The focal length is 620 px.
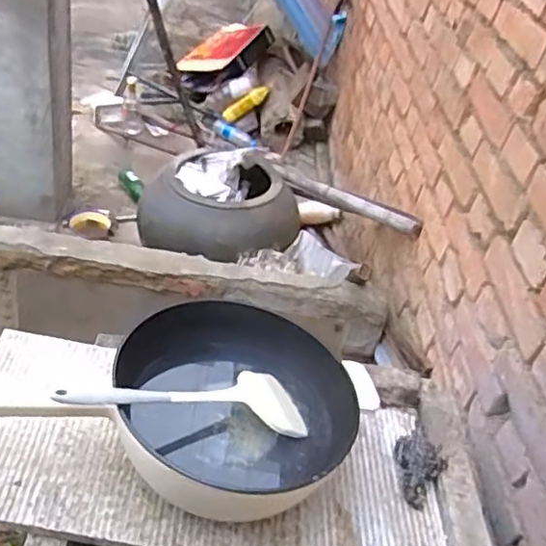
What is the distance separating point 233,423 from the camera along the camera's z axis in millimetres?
716

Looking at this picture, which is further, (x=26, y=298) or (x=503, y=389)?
(x=26, y=298)

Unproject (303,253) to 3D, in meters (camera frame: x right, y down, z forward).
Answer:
(0.068, -0.047, 1.672)

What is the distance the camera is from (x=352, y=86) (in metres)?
2.25

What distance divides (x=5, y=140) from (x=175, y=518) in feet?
5.04

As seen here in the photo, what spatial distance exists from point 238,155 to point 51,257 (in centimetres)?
63.2

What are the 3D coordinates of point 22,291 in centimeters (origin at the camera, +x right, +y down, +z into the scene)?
(-56.7, 4.2, 131.5)

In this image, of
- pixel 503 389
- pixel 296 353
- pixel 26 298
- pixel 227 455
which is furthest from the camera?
pixel 26 298

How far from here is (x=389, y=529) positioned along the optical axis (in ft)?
2.42

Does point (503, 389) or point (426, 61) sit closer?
point (503, 389)

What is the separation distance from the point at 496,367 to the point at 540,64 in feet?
1.47

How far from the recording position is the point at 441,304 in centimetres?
120.5

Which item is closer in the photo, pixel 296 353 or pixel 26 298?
pixel 296 353

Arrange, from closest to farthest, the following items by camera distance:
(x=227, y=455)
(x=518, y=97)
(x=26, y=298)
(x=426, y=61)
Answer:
(x=227, y=455) < (x=518, y=97) < (x=26, y=298) < (x=426, y=61)

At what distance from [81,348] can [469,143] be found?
0.78 meters

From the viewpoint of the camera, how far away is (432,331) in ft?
3.99

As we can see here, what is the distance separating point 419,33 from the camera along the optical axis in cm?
161.7

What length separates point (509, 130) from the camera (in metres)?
1.05

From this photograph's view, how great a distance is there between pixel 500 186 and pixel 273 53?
76.48 inches

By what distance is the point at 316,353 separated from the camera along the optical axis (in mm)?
771

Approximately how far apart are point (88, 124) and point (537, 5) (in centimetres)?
192.4

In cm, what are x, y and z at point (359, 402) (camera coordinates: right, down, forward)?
(9.2, 14.7, 71.4)

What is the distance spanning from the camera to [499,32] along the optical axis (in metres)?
1.14
